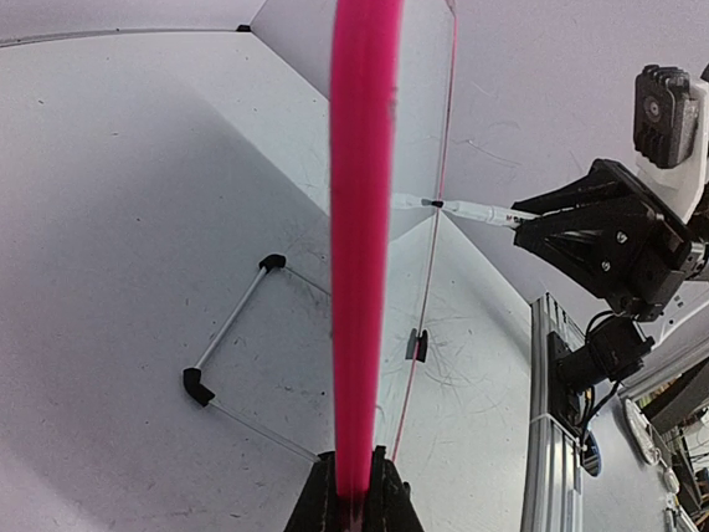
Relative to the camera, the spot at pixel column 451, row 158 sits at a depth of 0.674 m.
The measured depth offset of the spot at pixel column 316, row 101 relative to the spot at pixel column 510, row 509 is 0.289 m.
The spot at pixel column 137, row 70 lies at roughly 0.391 m from the camera.
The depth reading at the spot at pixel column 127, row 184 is 0.300 m.
